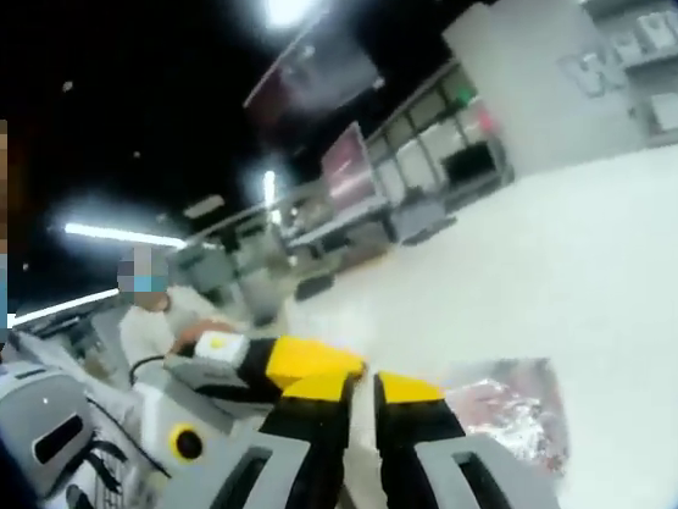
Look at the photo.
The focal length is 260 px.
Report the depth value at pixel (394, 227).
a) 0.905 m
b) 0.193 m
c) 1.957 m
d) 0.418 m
a)

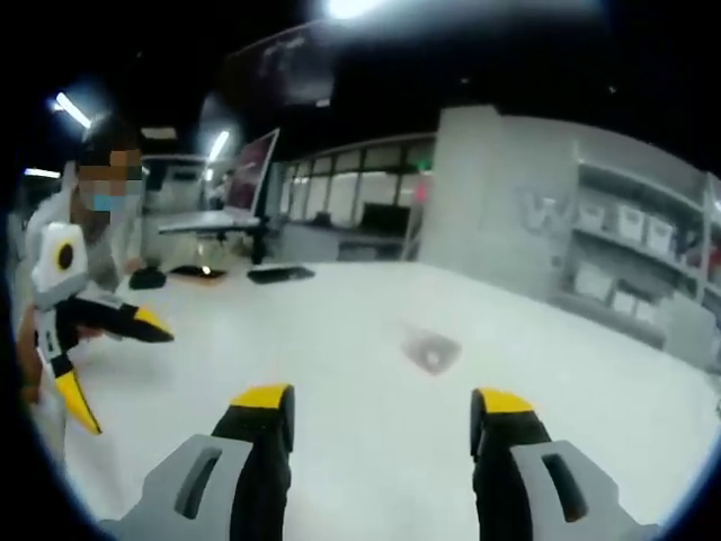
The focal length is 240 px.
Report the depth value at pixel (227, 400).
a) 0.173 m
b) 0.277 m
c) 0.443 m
a)

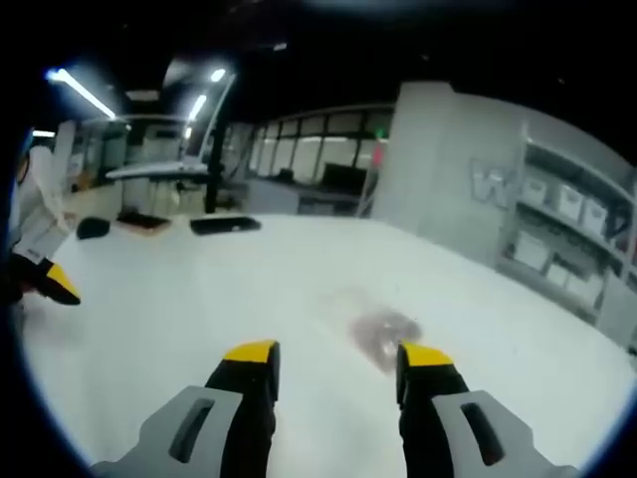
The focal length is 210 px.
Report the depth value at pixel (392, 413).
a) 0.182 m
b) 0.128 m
b)

